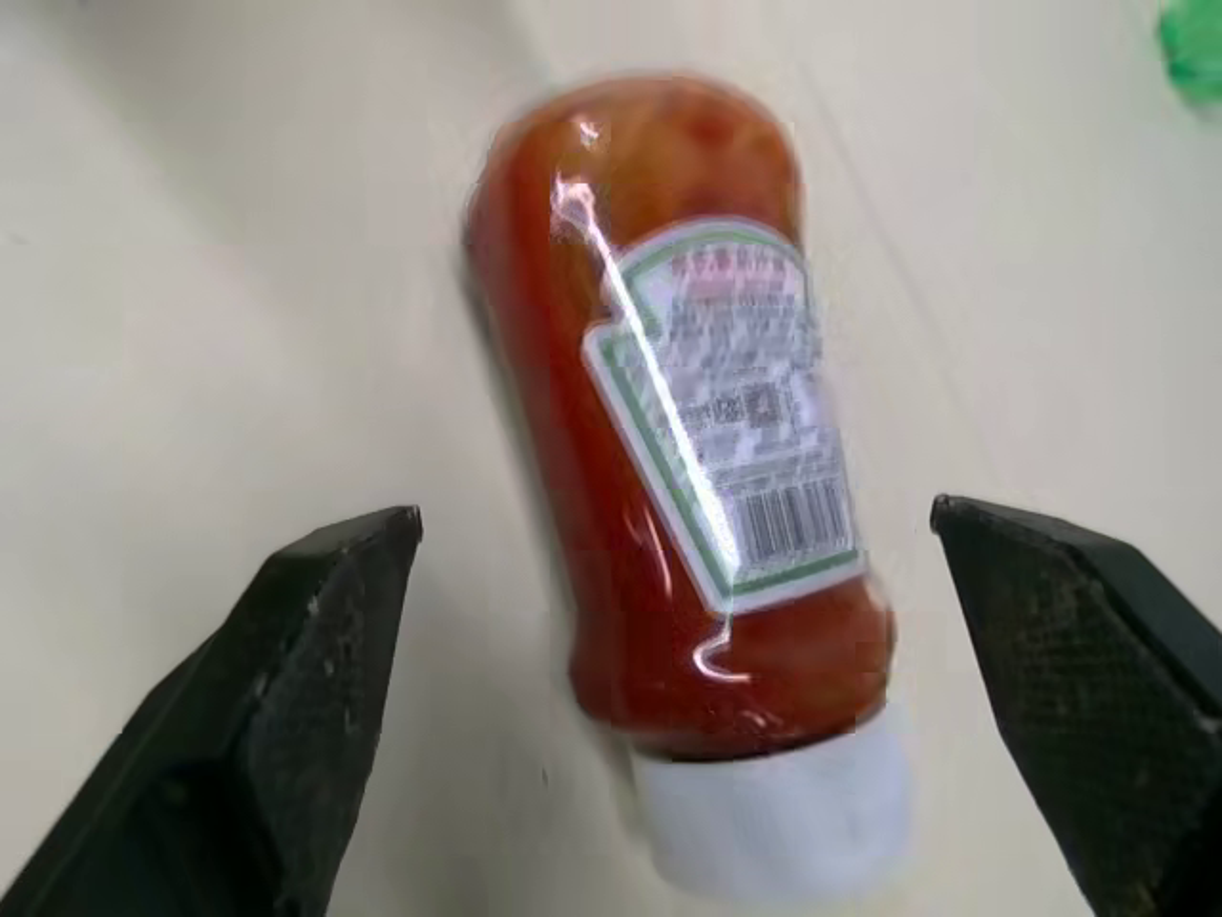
The bottle at (634, 239) is at a depth of 5 inches.
The z-distance from the camera to the white label at (707, 363) is 5 inches.
